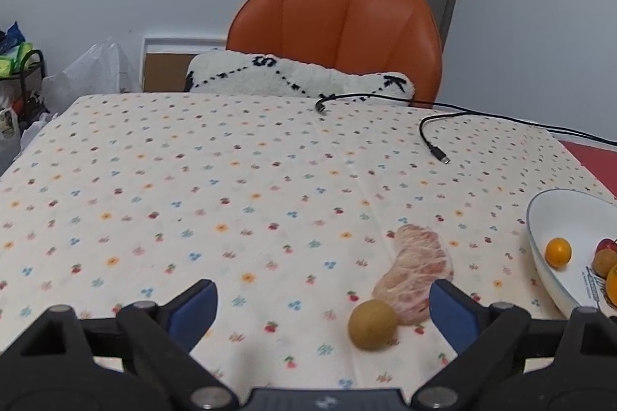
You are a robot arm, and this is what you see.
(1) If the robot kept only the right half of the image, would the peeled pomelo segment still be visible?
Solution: Yes
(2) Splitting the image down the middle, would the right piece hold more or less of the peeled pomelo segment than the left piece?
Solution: More
